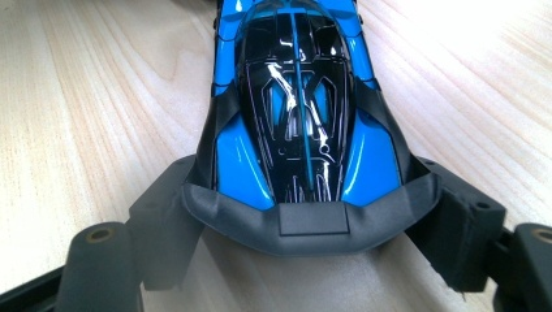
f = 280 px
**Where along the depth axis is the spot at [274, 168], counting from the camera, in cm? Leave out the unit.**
8.4

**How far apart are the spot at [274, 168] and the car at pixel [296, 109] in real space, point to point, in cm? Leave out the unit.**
2.1

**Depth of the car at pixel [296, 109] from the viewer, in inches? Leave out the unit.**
3.5

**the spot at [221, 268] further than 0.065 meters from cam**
yes

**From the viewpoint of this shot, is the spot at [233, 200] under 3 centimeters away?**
no

